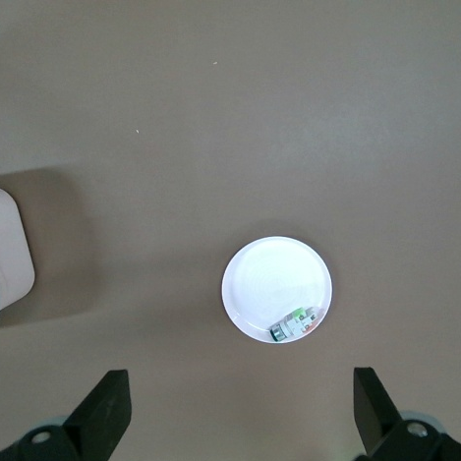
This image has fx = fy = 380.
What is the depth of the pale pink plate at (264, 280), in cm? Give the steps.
True span ≈ 18.2 cm
Edges: (225, 307), (325, 266)
Apparent span = √((325 - 225)² + (307 - 266)²) = 108 px
Distance from the camera = focal length × true span / apparent span = 380 × 18.2 / 108 = 64.0 cm
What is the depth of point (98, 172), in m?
0.631
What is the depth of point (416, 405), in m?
0.680
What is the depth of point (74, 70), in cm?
60.9
